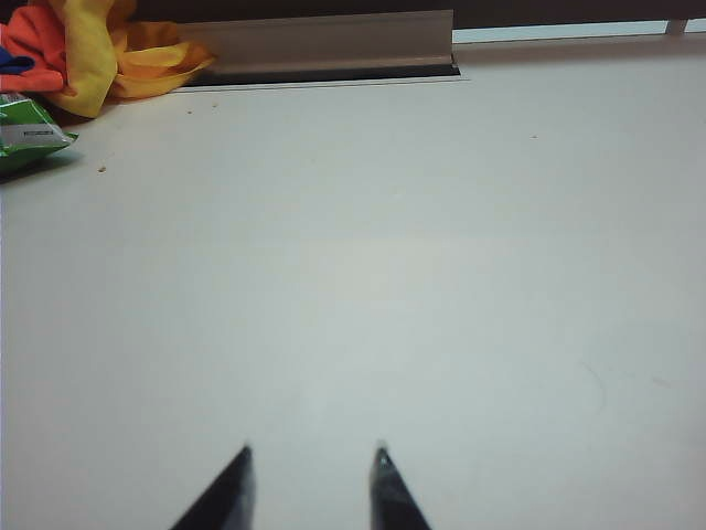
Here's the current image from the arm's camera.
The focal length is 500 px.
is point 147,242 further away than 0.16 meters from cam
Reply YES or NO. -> YES.
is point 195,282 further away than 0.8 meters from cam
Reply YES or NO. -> NO.
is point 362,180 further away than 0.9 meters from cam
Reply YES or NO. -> NO.
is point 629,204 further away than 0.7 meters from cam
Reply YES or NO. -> NO.
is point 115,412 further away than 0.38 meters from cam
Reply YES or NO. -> NO.
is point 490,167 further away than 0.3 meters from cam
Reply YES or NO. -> YES.
